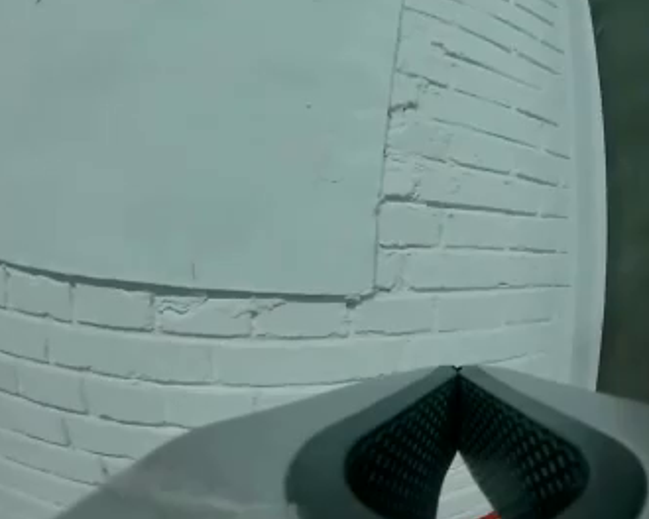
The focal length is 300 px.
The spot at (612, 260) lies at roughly 37.6 centimetres from the camera.
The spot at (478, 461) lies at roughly 8.6 centimetres from the camera.
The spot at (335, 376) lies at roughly 40.1 centimetres from the camera.
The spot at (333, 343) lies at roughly 39.7 centimetres from the camera.
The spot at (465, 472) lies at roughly 43.7 centimetres from the camera.
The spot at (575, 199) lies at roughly 40.5 centimetres from the camera.
